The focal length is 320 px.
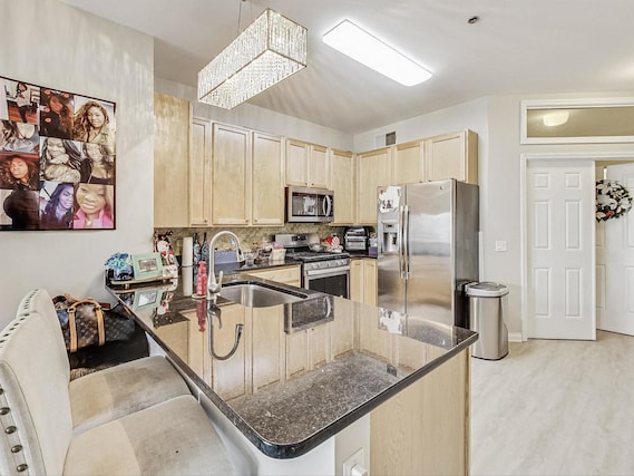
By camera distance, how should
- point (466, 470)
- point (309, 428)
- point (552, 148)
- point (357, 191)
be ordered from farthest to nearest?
point (357, 191) → point (552, 148) → point (466, 470) → point (309, 428)

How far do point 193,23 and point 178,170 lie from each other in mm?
1183

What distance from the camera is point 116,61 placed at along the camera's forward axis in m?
2.31

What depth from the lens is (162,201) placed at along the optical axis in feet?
9.26

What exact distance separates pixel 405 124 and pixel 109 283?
4141 mm

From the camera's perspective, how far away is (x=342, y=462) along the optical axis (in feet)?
2.61

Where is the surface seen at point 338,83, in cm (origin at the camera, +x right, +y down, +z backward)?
(22, -164, -340)

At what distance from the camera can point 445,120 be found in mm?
4220

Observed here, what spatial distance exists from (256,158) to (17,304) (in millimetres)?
2422

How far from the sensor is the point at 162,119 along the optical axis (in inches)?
111

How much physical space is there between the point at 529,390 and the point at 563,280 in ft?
6.25

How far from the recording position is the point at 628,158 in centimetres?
382

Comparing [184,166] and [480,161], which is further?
[480,161]

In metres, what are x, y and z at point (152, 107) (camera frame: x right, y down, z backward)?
(-1.31, -1.04, -2.50)

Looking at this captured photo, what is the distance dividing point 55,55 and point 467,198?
12.5 feet

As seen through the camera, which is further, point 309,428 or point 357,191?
point 357,191

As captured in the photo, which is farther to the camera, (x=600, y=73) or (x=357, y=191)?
(x=357, y=191)

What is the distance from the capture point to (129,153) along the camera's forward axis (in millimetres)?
2380

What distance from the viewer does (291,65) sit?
179 centimetres

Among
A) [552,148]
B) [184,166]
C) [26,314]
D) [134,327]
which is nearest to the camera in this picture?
[26,314]

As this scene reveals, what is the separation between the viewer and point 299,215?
3989mm

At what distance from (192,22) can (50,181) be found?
150 centimetres

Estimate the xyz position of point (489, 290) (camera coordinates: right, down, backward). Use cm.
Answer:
(176, 54, -335)
